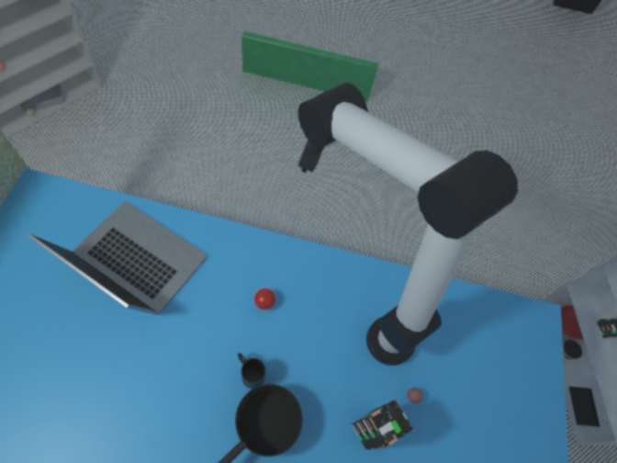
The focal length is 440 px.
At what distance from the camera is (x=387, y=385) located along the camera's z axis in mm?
1269

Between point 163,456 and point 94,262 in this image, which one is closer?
point 163,456

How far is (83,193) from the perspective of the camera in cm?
144.7

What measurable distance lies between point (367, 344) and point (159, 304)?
62.5cm

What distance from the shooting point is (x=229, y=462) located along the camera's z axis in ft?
3.422

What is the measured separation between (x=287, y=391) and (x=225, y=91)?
190.5cm

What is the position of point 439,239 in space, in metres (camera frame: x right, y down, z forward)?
(0.237, 0.014, 0.807)

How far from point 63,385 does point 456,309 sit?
116.3 cm

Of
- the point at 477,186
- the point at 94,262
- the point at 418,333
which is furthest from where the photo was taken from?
the point at 94,262

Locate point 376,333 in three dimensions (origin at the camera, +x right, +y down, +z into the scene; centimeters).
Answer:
(20.1, 29.8, 130.2)

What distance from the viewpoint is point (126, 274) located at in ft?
4.333

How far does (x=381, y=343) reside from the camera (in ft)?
4.182

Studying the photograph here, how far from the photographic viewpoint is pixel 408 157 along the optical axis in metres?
0.795

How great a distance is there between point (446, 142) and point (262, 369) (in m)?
1.825

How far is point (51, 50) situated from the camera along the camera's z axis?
212.2cm

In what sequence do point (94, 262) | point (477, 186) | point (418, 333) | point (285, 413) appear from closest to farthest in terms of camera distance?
1. point (477, 186)
2. point (418, 333)
3. point (285, 413)
4. point (94, 262)

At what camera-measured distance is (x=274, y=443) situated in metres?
1.161

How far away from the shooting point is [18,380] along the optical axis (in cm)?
116.1

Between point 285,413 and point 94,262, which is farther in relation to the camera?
point 94,262

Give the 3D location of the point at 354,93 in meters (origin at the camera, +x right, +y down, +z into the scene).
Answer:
(0.102, -0.303, 0.971)

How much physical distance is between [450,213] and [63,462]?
1.102 m

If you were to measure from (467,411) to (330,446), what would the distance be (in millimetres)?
407

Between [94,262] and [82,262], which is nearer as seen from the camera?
[82,262]
